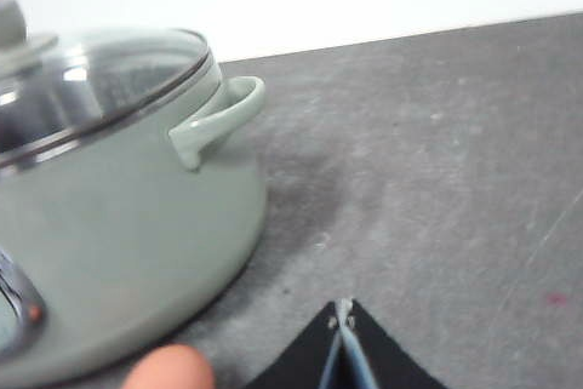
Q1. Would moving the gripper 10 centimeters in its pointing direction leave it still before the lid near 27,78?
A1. yes

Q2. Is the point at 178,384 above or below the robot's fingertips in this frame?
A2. below

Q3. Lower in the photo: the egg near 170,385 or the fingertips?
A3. the egg near 170,385

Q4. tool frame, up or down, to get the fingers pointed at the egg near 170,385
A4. down

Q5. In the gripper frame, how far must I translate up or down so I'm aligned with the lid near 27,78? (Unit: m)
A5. up by 0.028 meters

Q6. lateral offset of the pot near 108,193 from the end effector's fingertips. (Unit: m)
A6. left by 0.113 meters

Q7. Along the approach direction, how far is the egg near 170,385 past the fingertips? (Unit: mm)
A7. 91 millimeters

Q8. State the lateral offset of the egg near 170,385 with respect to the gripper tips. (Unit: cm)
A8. left by 7.9 centimeters

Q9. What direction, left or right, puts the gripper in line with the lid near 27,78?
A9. left

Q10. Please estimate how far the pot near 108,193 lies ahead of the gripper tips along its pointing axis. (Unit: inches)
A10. 5.3 inches

